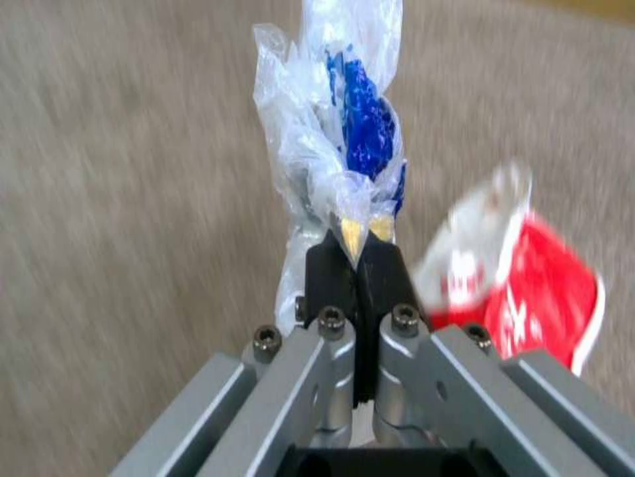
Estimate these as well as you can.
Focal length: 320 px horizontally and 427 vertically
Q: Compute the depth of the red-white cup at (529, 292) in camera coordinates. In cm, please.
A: 20.8
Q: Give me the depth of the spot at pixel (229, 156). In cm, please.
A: 26.7
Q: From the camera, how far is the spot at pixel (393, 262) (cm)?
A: 11.7
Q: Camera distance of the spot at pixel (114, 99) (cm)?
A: 27.9
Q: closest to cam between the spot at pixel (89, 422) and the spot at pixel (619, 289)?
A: spot at pixel (89, 422)
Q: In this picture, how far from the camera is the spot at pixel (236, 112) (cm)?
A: 28.9
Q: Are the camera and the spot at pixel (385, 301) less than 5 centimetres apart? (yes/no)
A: No.
